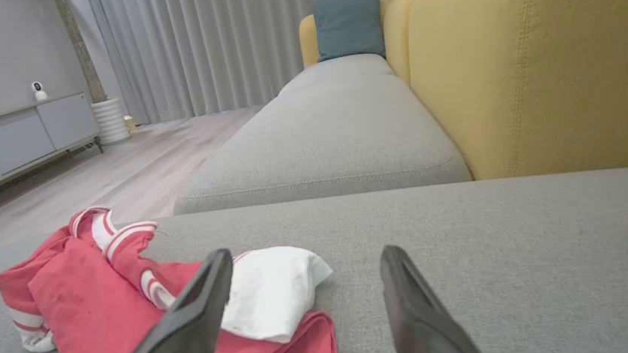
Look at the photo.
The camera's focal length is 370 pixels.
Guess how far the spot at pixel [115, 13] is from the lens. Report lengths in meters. It's roughly 3.751 meters from the lens.
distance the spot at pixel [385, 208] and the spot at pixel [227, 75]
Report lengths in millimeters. 3740 millimeters or so.
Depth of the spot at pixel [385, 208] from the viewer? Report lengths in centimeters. About 39.8 centimeters.
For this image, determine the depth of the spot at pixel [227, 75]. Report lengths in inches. The depth is 152.2 inches.
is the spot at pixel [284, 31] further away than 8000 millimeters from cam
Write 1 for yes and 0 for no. 0
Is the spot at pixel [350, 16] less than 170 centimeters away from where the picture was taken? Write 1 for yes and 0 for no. 0
